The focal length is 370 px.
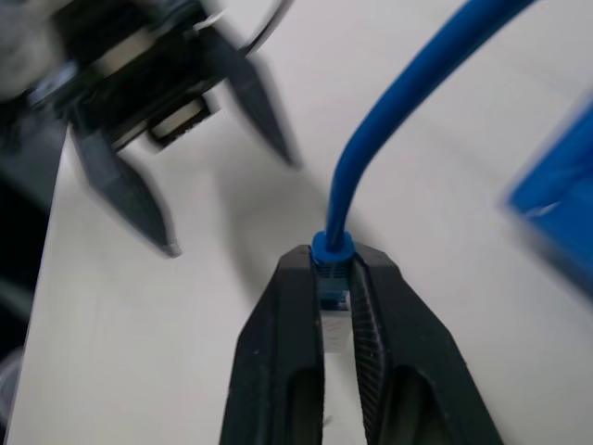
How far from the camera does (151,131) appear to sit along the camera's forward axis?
0.170 m

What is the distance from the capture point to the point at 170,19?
0.497 ft

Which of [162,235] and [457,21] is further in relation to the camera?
[162,235]

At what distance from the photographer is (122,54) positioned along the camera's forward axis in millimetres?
150

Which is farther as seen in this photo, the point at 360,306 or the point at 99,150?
the point at 99,150

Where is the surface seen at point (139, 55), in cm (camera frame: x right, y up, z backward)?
(-6.3, 7.0, -15.2)

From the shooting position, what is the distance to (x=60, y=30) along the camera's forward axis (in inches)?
5.78

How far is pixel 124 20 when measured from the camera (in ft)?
0.485

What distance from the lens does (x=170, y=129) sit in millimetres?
173

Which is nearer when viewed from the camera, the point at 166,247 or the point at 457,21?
the point at 457,21

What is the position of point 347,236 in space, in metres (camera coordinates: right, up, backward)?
(0.014, -0.004, -0.092)

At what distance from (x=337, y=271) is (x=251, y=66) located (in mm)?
103

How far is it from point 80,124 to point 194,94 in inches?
1.96

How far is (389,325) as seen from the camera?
0.065 m

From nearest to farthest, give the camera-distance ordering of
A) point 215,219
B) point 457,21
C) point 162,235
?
point 457,21, point 162,235, point 215,219

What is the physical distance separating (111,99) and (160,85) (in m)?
0.021

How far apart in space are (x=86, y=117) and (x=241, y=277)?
13.1 centimetres

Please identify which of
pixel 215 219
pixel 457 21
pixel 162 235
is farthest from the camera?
pixel 215 219

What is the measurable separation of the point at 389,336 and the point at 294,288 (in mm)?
20

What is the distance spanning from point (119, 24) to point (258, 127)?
0.070 metres

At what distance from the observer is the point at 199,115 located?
17.6cm

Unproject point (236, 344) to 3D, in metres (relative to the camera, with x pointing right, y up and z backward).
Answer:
(-0.010, -0.023, -0.070)

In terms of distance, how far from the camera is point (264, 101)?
0.146 meters
